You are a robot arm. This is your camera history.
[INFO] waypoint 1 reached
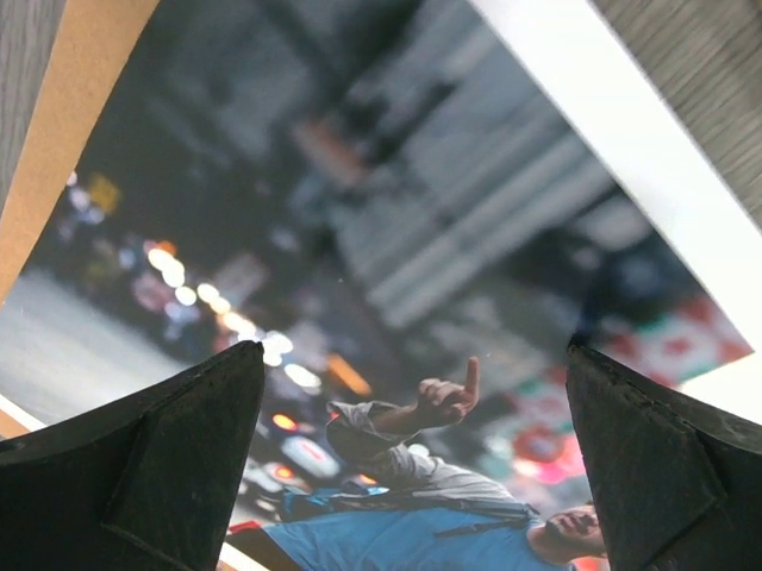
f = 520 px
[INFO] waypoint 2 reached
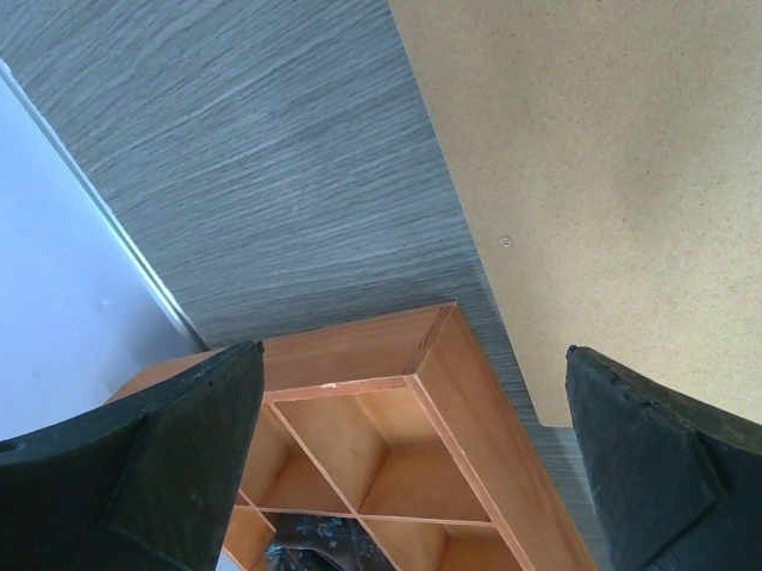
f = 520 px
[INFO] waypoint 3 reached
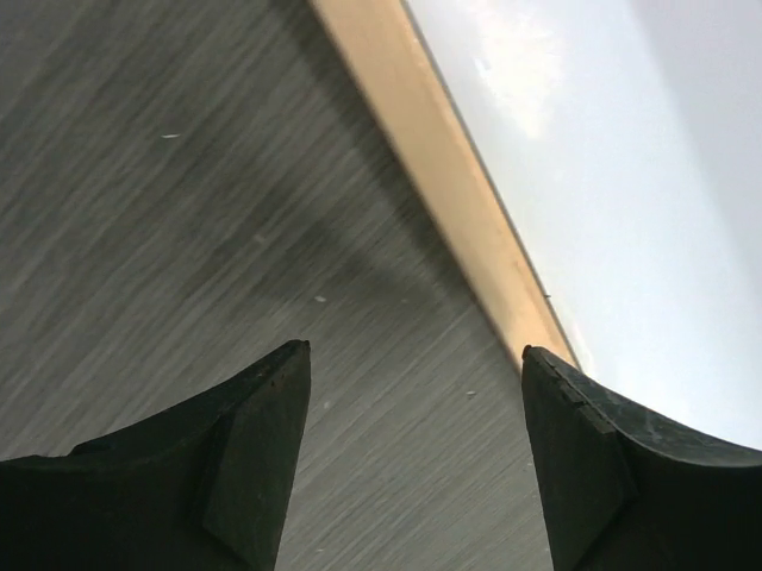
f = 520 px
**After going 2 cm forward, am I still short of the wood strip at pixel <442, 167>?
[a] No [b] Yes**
b

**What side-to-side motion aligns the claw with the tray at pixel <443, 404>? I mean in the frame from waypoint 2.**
1.1 cm right

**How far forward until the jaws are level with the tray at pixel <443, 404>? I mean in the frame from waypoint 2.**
1.3 cm

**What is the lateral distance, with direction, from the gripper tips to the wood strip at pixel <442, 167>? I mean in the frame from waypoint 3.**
0.8 cm right

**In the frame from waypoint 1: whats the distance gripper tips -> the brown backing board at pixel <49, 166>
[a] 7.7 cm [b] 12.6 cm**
b

